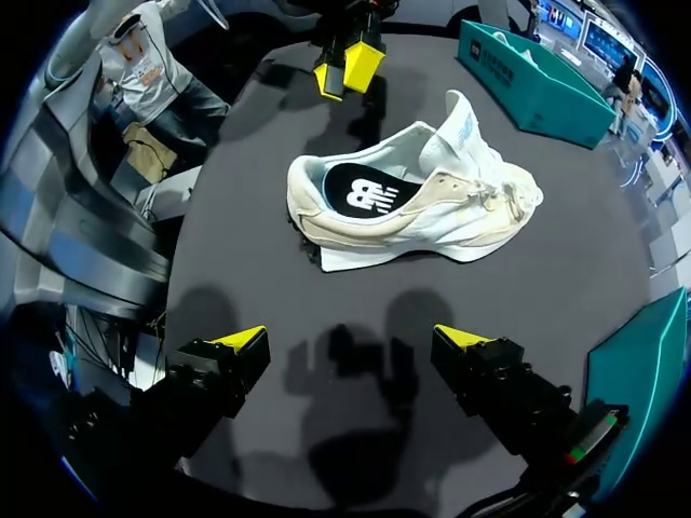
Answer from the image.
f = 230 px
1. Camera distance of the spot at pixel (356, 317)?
22.9 centimetres
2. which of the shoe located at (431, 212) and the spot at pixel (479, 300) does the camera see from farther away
The spot at pixel (479, 300)
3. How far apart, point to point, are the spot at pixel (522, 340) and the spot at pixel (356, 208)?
23.6 centimetres
